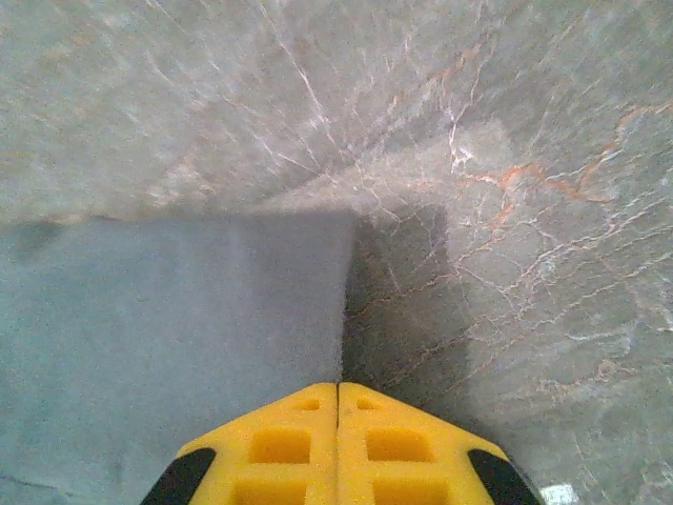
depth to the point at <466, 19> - 16.2 cm
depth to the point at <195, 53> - 18.1 cm
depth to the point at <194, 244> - 17.5 cm
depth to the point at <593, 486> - 16.1 cm
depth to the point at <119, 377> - 18.4 cm
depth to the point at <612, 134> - 15.5 cm
